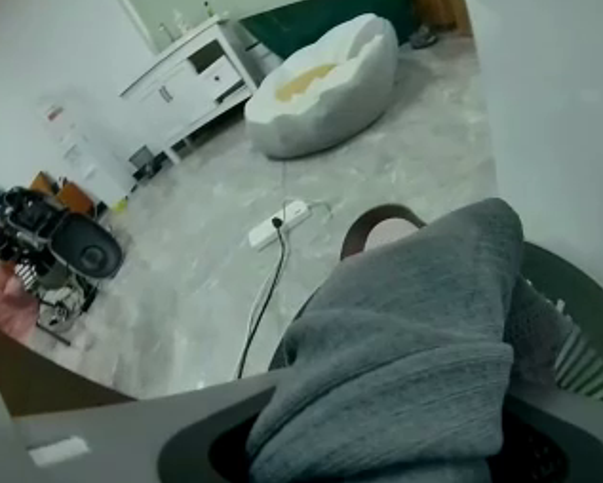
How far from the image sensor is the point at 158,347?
3.167ft

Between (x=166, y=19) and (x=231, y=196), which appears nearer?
(x=231, y=196)

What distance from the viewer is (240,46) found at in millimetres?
2197

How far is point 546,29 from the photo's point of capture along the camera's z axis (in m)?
0.11

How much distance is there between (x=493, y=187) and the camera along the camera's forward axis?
59.8 cm

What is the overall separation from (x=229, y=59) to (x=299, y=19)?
0.60 metres

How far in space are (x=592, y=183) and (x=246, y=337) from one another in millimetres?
776

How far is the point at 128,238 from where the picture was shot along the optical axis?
6.482 feet

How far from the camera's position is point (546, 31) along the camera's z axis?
4.28 inches

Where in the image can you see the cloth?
(400, 366)

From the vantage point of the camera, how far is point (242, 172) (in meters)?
1.52

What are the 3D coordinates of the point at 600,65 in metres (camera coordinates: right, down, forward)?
(0.146, -0.094, 0.080)

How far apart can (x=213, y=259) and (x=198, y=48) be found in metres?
1.71

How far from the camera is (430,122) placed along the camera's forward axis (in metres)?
0.92

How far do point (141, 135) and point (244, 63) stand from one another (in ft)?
4.25

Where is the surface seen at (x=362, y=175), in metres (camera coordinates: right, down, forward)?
(0.195, -0.219, 0.924)

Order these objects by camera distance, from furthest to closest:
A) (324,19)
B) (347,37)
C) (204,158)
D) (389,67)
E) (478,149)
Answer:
(204,158) → (324,19) → (347,37) → (389,67) → (478,149)

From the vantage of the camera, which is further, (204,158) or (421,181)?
(204,158)
